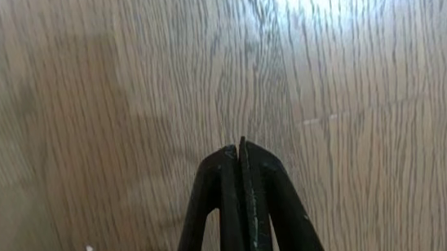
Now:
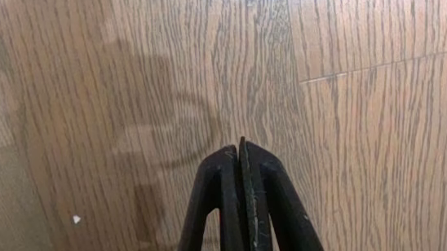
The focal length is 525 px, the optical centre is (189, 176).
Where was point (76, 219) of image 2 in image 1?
[89, 250]
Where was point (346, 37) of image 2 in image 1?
[335, 83]
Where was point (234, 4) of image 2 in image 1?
[235, 54]
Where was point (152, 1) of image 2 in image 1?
[162, 51]
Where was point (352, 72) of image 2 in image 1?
[342, 114]
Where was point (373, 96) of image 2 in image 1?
[362, 136]
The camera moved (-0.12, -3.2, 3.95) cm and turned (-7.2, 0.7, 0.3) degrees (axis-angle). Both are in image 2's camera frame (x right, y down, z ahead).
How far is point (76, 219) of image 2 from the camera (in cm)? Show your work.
Same point in image 1: (89, 250)
Lens distortion: small
With the camera's turn undone = (89, 250) rotated by (7.2, -0.7, -0.3) degrees = (84, 184)
Parallax in y = 184 - 219 = -35 px
Pixels from centre = 184 - 176 = 8 px
Depth = (focal length × move down - pixels from centre × move ahead) / parallax = (525 × (-3.2) - 8 × 3.95) / (-35) = (-1680 - 31.6) / (-35) = -1711.6 / (-35) = 48.9 cm
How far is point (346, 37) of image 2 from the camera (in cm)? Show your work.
Same point in image 1: (335, 83)
Lens distortion: small
With the camera's turn undone = (335, 83) rotated by (7.2, -0.7, -0.3) degrees = (332, 13)
Parallax in y = 13 - 37 = -24 px
Pixels from centre = 13 - 176 = -163 px
Depth = (focal length × move down - pixels from centre × move ahead) / parallax = (525 × (-3.2) - (-163) × 3.95) / (-24) = (-1680 - (-643.85)) / (-24) = -1036.15 / (-24) = 43.2 cm
